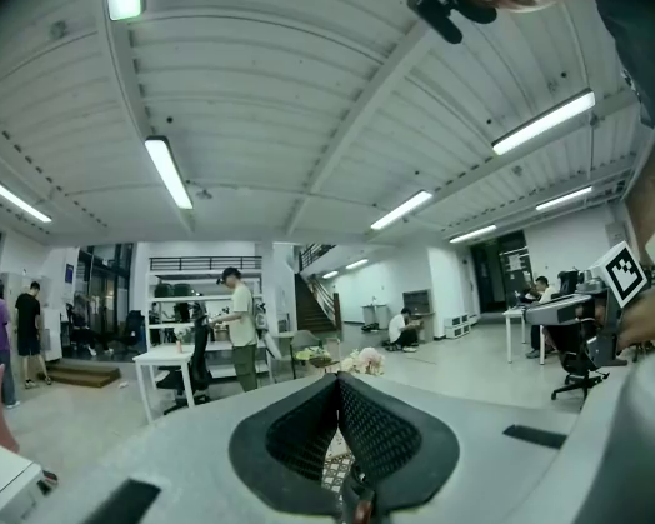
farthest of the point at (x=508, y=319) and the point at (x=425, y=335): The point at (x=425, y=335).
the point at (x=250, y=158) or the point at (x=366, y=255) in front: The point at (x=250, y=158).
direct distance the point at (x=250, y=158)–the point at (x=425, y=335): 4.86 m.
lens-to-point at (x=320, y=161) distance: 2.18 m.
